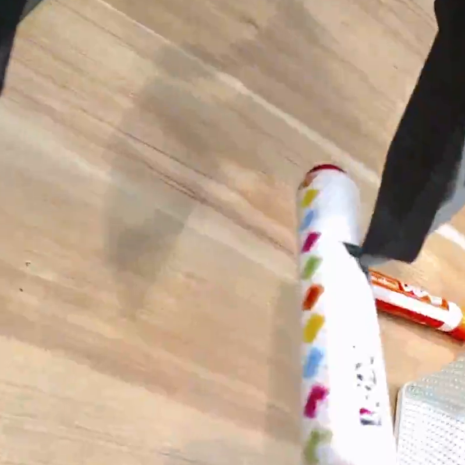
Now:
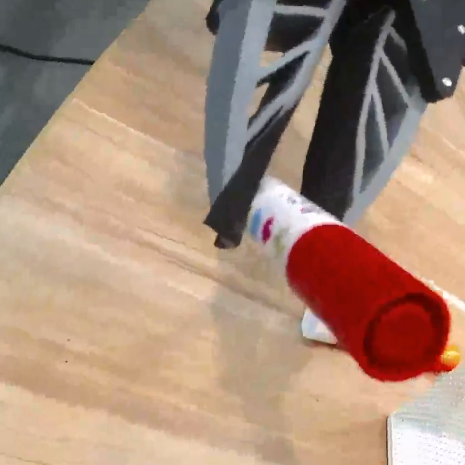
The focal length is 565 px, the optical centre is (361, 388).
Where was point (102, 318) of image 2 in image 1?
[74, 242]
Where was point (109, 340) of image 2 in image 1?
[79, 270]
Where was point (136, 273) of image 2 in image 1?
[121, 191]
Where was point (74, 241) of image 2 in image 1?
[50, 147]
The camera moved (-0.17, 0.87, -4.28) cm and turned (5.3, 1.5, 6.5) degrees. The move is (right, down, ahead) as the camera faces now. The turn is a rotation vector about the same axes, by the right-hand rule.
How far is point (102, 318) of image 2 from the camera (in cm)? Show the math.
In image 1: (74, 242)
Lens distortion: too large to triangulate
Depth by eye: about 25.0 cm
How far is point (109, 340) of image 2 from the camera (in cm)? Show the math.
In image 1: (79, 270)
Lens distortion: too large to triangulate
Depth by eye: about 24.8 cm
